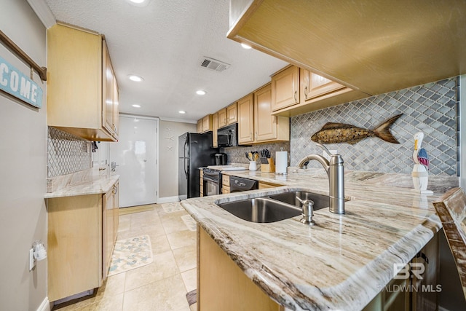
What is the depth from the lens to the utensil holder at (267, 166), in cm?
258.0
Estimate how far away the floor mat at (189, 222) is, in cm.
299.3
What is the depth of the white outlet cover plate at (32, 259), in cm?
109.8
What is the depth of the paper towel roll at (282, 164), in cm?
226.8
